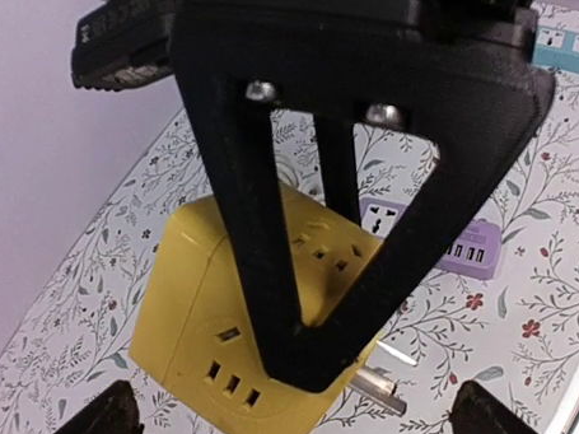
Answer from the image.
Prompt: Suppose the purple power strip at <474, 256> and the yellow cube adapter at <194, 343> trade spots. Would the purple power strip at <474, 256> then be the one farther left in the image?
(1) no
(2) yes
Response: (2) yes

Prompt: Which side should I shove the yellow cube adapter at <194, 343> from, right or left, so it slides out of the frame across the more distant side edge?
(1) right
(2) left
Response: (2) left

